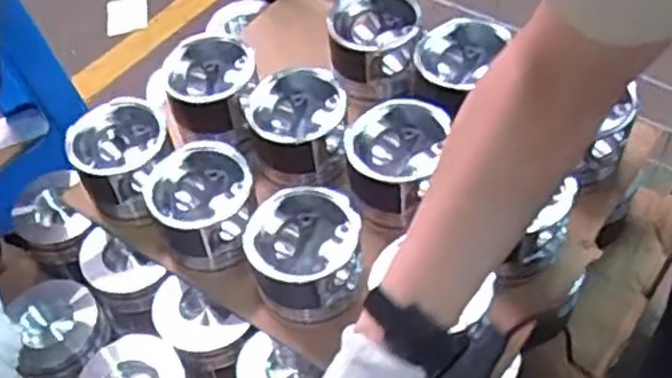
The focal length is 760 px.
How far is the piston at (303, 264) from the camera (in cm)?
78.4
